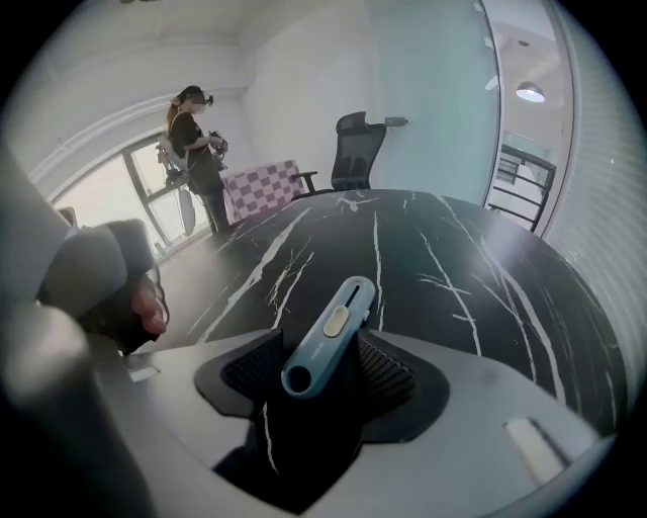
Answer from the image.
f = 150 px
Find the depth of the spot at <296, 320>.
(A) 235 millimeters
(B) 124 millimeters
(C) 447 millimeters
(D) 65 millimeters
B
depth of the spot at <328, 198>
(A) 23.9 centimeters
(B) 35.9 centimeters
B
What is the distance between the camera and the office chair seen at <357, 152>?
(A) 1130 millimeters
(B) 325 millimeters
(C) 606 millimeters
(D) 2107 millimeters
A
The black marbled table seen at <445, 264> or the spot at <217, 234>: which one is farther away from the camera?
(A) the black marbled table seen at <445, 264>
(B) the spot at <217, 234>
B
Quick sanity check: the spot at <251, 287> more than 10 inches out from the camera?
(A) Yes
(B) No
B
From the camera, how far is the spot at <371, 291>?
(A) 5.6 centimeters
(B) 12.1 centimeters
B
